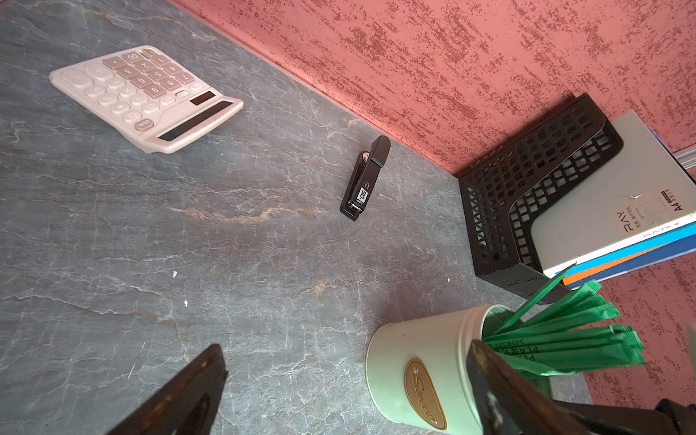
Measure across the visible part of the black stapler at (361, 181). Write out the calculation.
True size ~ 14.6 cm
Edge pixels: (347, 215), (381, 135)
Size in the image = sqrt((381 - 347)**2 + (215 - 135)**2) = 87 px
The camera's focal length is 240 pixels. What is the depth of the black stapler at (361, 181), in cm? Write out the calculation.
Depth = focal length * true size / size in the image = 240 * 14.6 / 87 = 40.3 cm
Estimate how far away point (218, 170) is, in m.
0.306
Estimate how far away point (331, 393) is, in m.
0.272
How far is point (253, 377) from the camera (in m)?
0.239
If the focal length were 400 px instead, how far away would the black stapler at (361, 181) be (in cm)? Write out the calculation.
Depth = focal length * true size / size in the image = 400 * 14.6 / 87 = 67.1 cm
